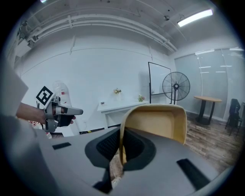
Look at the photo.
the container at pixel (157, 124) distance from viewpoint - 0.4 ft
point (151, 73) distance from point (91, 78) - 4.9 ft
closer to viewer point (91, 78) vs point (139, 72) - point (91, 78)
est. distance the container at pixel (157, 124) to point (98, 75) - 4.7 ft
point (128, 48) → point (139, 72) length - 2.7 ft
